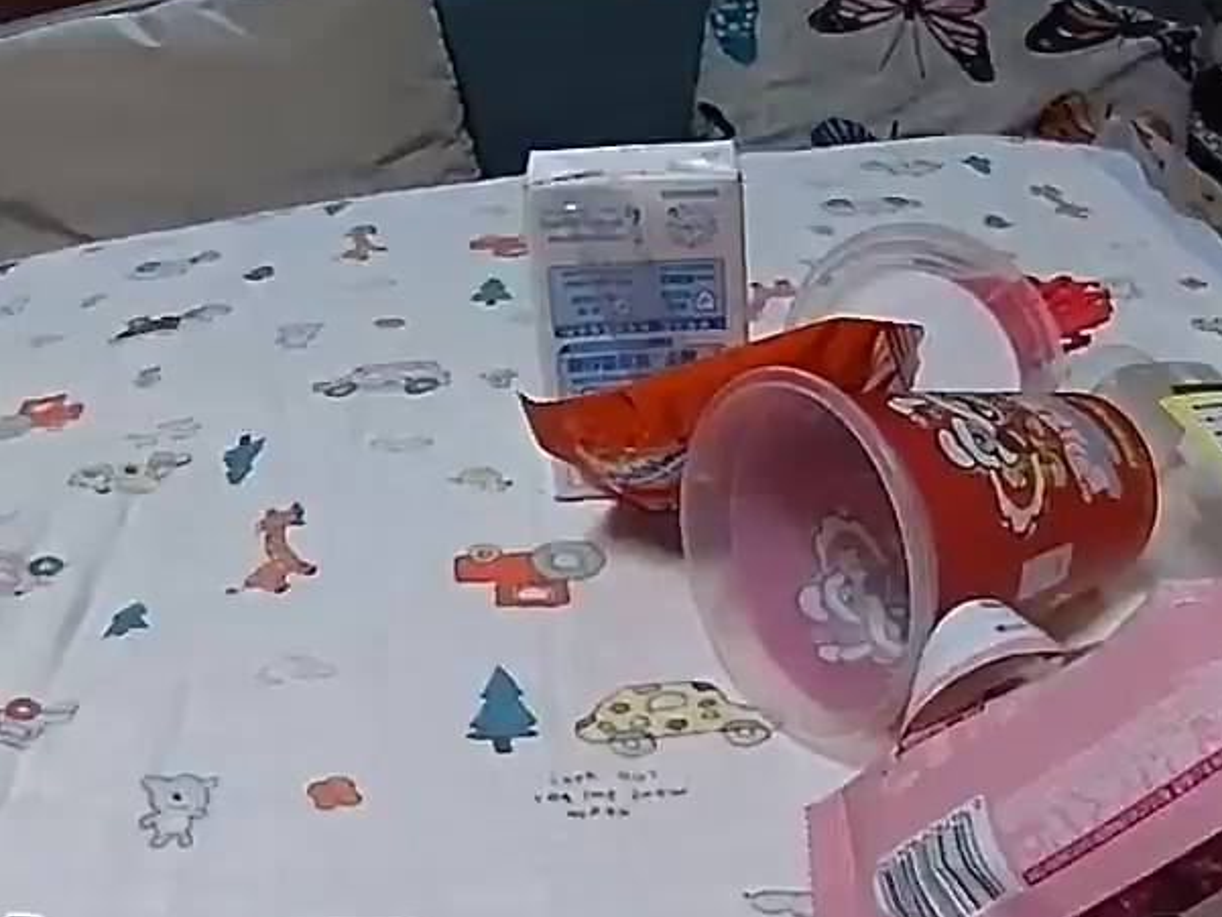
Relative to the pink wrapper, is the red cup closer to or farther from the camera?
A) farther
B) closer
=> A
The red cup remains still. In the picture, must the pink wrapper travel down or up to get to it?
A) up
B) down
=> A
